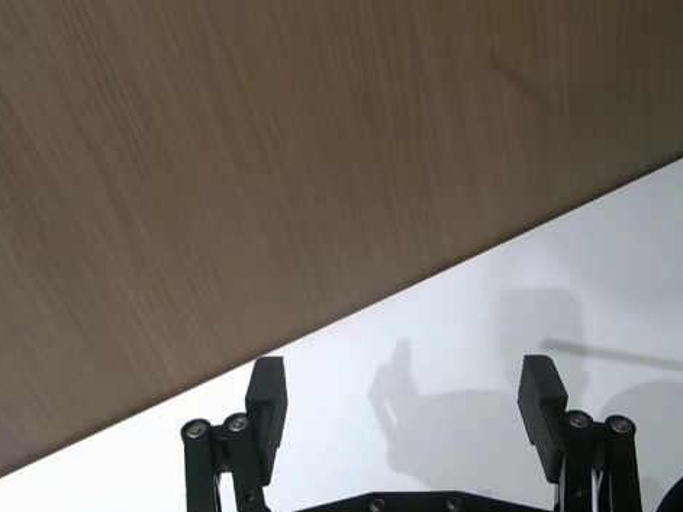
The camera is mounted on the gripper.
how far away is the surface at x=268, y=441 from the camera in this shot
Roughly 163 millimetres from the viewpoint.
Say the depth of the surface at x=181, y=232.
Somewhere near 358 millimetres.
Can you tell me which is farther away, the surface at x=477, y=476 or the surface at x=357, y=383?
Probably the surface at x=357, y=383.
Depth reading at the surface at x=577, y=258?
It's 413 millimetres away.
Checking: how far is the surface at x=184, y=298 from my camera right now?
I'd say 375 millimetres.
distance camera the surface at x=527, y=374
It's 173 millimetres away.
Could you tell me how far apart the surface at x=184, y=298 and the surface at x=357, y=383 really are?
Roughly 124 millimetres in a straight line.
